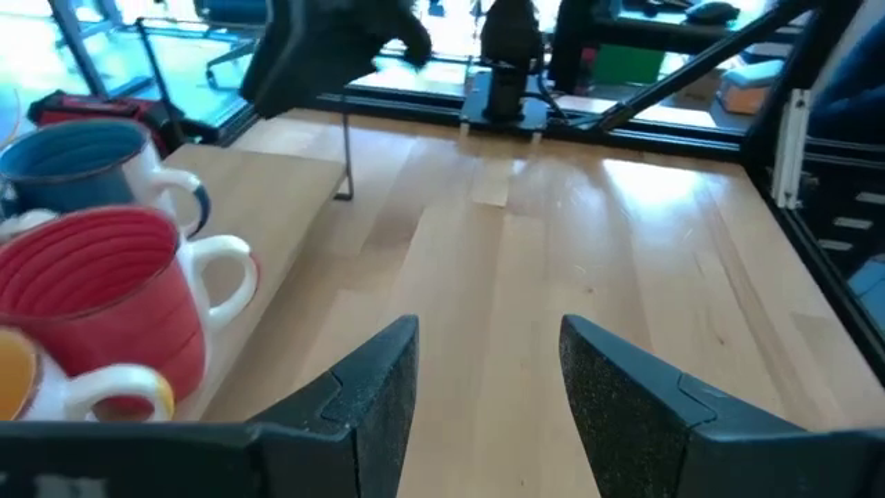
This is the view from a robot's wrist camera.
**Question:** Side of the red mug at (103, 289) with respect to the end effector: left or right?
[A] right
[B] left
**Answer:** B

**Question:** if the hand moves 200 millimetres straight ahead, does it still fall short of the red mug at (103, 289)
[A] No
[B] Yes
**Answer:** A

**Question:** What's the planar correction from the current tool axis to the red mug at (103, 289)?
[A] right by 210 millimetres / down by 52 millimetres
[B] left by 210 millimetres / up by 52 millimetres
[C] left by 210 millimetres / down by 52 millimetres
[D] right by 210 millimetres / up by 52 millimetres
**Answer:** C

